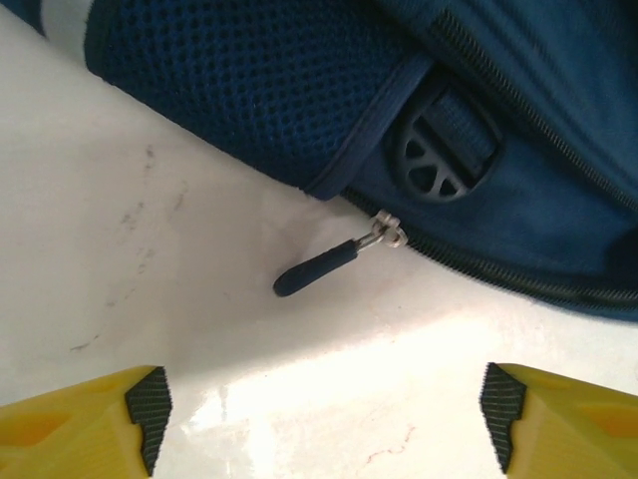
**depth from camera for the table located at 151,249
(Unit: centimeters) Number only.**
12.2

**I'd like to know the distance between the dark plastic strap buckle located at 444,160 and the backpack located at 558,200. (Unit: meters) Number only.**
0.056

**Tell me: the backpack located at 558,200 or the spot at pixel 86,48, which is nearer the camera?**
spot at pixel 86,48

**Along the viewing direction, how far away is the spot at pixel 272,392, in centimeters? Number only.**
13.4

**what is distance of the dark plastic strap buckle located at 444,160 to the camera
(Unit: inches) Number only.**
5.2

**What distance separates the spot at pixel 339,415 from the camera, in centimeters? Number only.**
14.1

